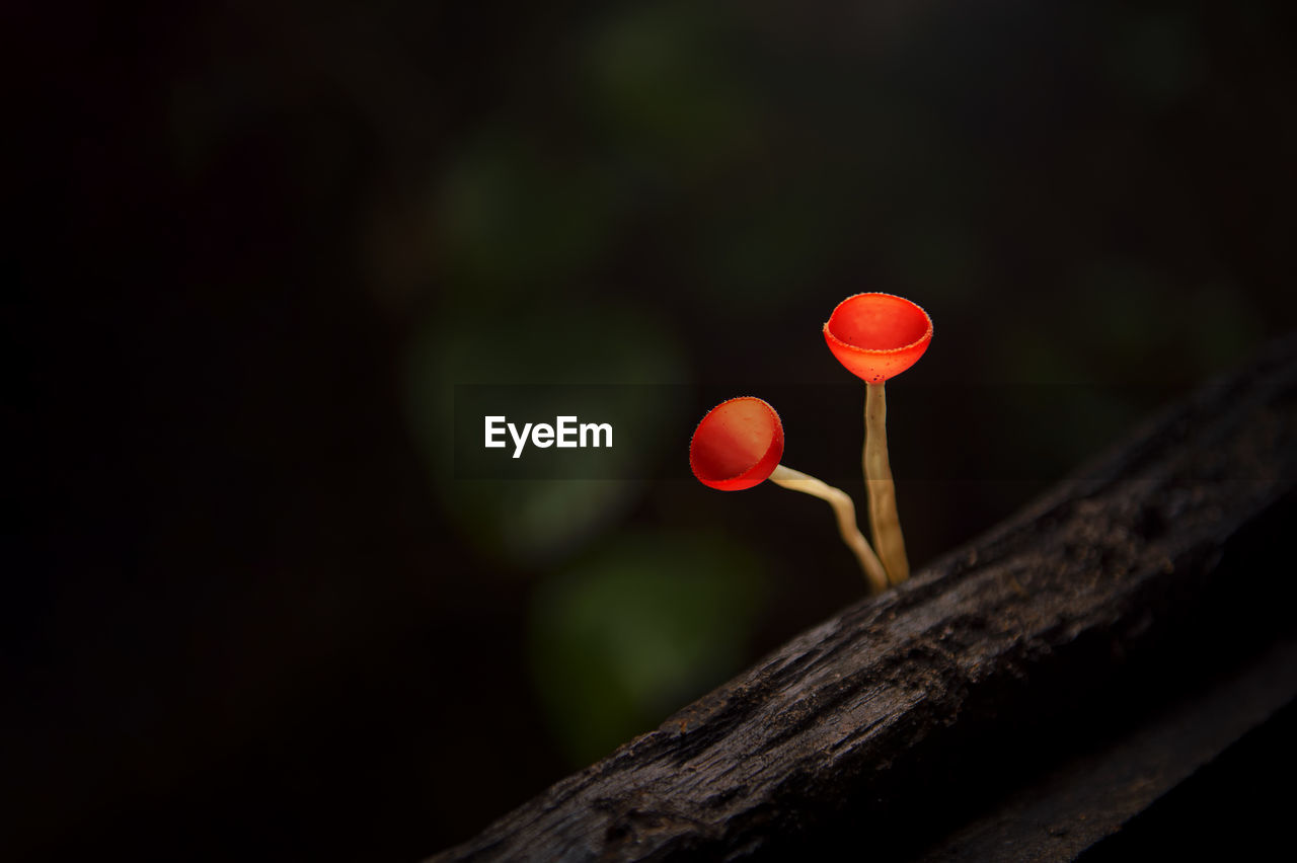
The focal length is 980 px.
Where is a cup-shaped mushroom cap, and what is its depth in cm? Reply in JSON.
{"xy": [876, 334], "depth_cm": 14.7}
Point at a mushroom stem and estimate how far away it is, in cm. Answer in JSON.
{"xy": [883, 488], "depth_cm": 15.7}
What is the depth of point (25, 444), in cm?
21.7
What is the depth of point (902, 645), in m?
0.14
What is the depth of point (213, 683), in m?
0.23
